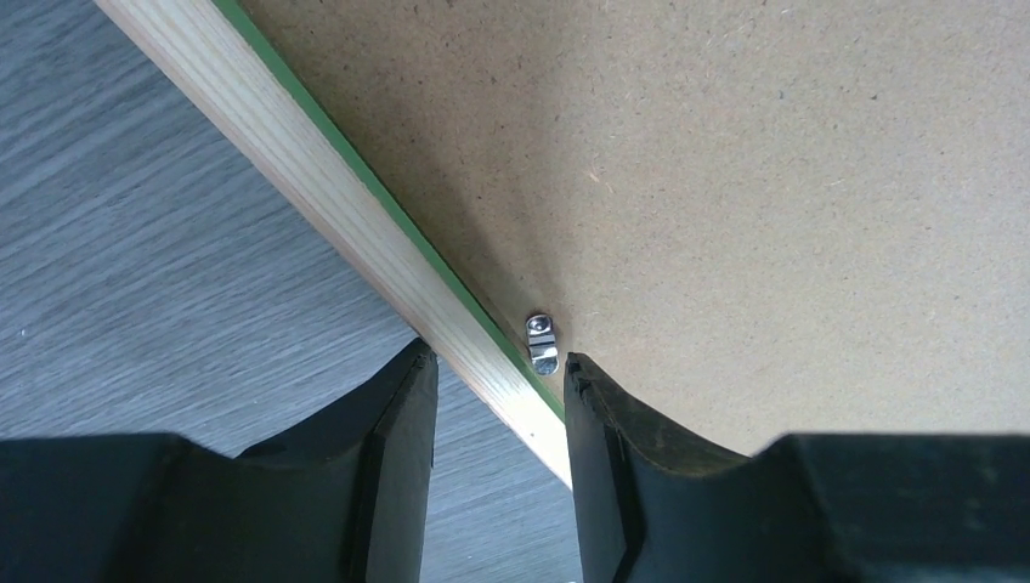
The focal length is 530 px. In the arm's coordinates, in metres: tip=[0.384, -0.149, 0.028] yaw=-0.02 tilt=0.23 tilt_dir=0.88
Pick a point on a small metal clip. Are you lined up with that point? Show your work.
Small metal clip: pixel (538, 324)
Going straight down, the gripper lands at: (503, 357)
Offset right in the picture ≈ 0.011 m
Offset up in the picture ≈ 0.008 m
Picture right, in the arm's axes = (cos(yaw), sin(yaw)) = (cos(-0.02), sin(-0.02)) = (1.000, -0.020)
Picture up, in the arm's axes = (-sin(yaw), cos(yaw)) = (0.020, 1.000)
Move = offset right * picture right + offset up * picture up = 0.011 * (1.000, -0.020) + 0.008 * (0.020, 1.000) = (0.011, 0.008) m
Target = tip + move = (0.384, -0.149) + (0.011, 0.008) = (0.395, -0.141) m
Distance to move = sqrt(0.011^2 + 0.008^2) = 0.014 m
Lined up (within 0.02 m)? 0.014 < 0.02, so yes
